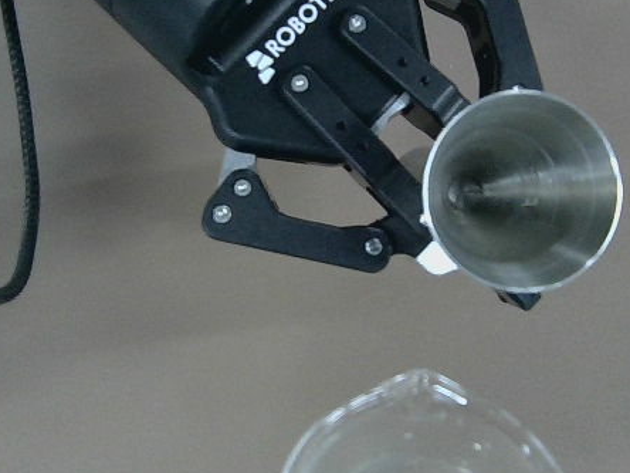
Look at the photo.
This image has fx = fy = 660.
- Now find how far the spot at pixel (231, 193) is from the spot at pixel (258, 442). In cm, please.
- 24.4 centimeters
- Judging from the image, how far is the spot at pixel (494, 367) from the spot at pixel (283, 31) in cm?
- 26.8 centimeters
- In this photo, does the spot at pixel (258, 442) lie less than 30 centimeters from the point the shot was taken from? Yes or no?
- no
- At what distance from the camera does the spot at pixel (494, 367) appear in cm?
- 39.6 centimeters
